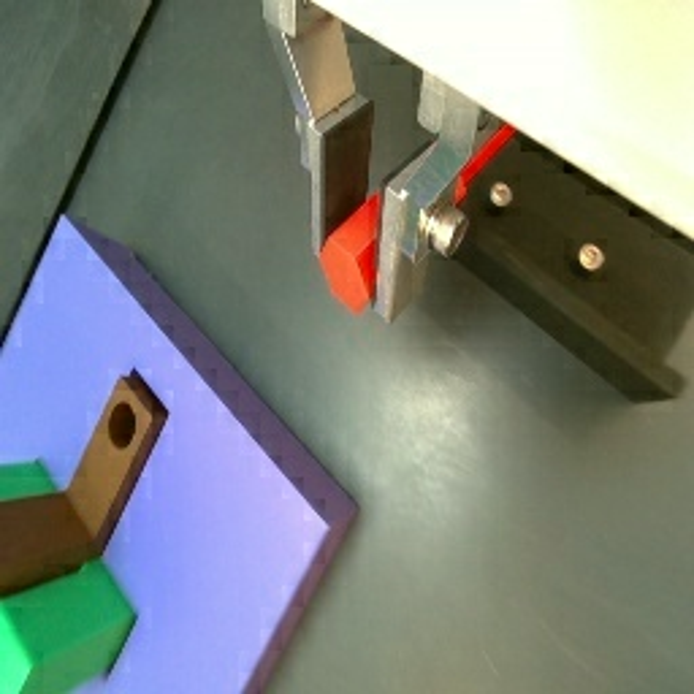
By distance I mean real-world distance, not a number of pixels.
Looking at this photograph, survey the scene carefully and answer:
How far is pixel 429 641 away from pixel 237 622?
4.01 inches

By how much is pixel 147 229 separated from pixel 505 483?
0.914ft

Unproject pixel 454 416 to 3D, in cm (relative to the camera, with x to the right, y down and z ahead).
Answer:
(6.3, 2.7, 23.4)

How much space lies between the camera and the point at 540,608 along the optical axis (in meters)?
0.211

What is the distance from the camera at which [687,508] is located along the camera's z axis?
19.6 cm

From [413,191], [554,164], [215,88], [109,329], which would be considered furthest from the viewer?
[215,88]

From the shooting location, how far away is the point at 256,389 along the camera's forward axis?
275mm

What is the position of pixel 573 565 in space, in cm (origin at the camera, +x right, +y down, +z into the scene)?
(11.6, 8.0, 20.8)

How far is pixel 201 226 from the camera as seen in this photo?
302mm

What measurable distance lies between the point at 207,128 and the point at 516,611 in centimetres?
30.5

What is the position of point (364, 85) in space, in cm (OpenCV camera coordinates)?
(1.7, -12.8, 27.1)

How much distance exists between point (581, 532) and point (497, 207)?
0.131 m

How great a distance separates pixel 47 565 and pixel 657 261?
31.5 cm

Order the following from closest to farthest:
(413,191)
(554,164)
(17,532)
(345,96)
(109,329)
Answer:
(413,191) → (345,96) → (17,532) → (554,164) → (109,329)

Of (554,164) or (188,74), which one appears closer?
(554,164)

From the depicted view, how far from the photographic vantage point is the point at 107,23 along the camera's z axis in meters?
0.323

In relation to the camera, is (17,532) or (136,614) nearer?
(17,532)

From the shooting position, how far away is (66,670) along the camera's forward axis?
0.649 ft

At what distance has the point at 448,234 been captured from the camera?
114mm

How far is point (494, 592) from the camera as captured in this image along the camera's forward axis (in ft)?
0.716

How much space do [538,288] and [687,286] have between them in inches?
3.15

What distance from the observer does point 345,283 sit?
0.149 metres

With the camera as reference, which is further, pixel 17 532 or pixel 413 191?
pixel 17 532
